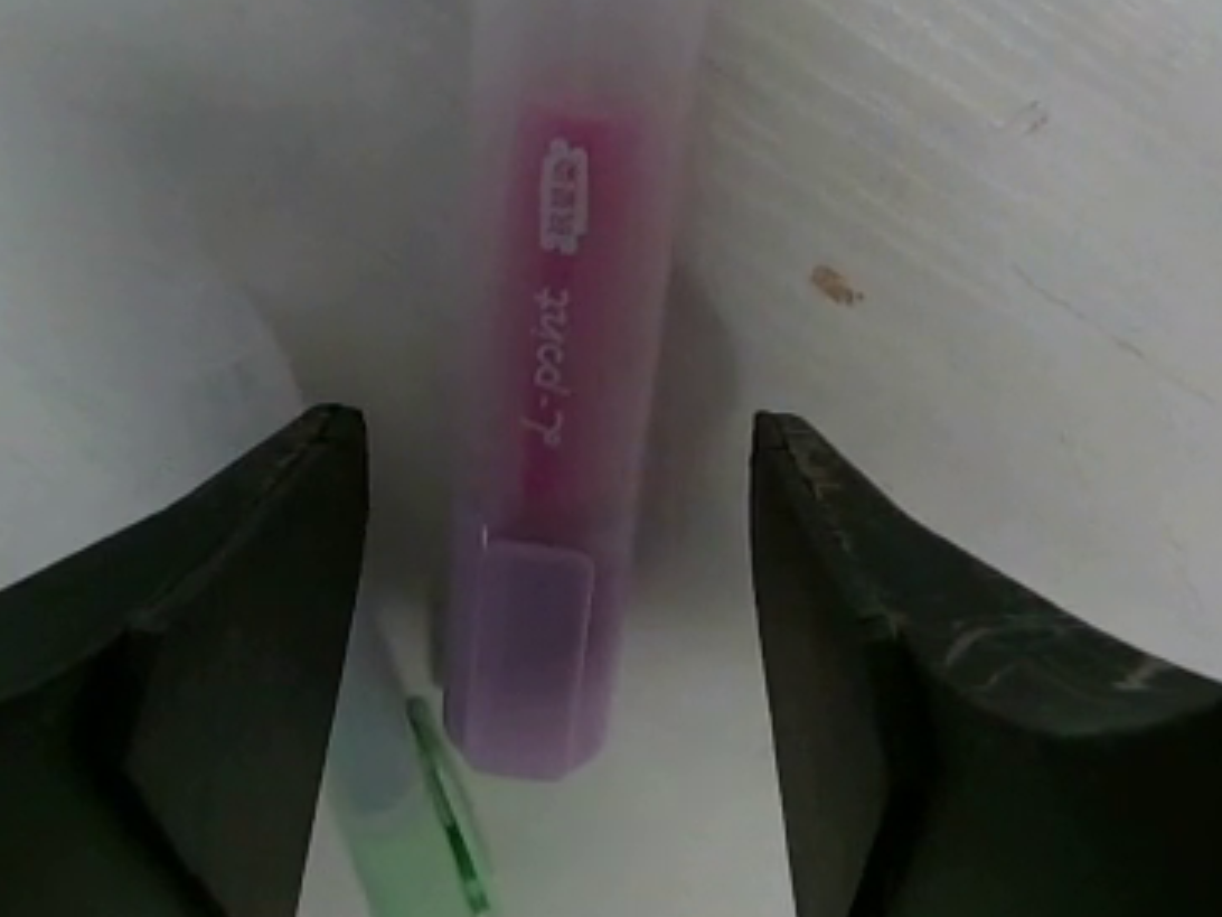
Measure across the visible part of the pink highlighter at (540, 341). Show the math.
True span ≈ 2.2 cm
Edges: (469, 333), (656, 356)
Span in pixels = sqrt((656 - 469)^2 + (356 - 333)^2) = 188 px
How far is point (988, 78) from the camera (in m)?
0.143
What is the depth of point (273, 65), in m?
0.148
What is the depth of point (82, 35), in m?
0.148
